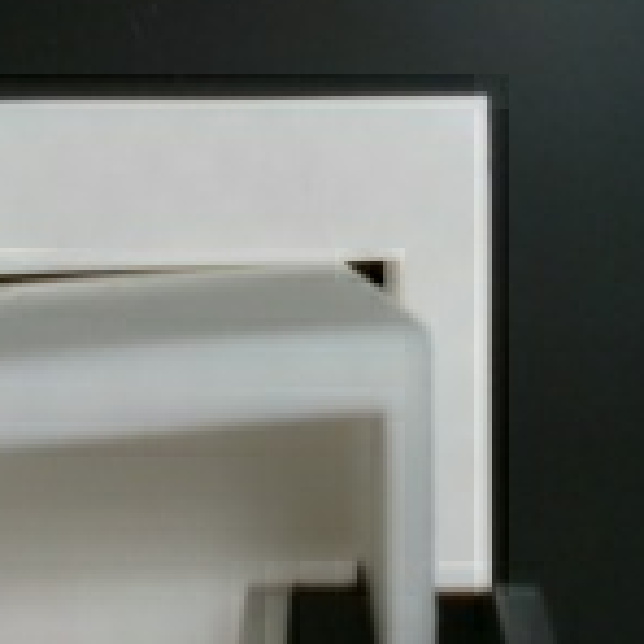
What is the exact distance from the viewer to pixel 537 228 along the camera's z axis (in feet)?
0.594

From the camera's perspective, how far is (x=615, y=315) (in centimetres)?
18.4

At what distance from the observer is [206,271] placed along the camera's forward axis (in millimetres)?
147

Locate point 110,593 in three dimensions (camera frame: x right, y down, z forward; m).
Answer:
(-0.029, 0.021, 0.096)

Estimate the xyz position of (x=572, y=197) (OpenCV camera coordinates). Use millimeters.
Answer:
(67, -19, 181)

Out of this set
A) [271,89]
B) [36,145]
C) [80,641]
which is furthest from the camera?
[271,89]

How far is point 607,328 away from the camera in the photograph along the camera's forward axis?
18.4 centimetres

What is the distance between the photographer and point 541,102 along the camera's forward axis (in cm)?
17.9

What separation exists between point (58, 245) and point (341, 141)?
0.060 m

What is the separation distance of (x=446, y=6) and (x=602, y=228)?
5.4 cm

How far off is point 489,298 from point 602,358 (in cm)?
3.3

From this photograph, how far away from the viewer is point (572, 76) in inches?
7.05

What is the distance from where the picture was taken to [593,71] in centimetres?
17.9

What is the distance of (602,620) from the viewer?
189mm

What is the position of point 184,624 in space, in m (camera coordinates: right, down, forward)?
(-0.019, 0.024, 0.097)

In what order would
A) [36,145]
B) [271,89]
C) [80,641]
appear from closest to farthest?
[80,641]
[36,145]
[271,89]

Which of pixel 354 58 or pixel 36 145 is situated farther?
pixel 354 58

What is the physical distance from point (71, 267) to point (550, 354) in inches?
4.73

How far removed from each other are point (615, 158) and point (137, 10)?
12.7cm

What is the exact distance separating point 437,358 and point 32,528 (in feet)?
0.281

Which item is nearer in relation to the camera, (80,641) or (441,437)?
(80,641)

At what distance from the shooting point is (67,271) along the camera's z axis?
14.6cm

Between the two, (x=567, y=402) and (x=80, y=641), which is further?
(x=567, y=402)
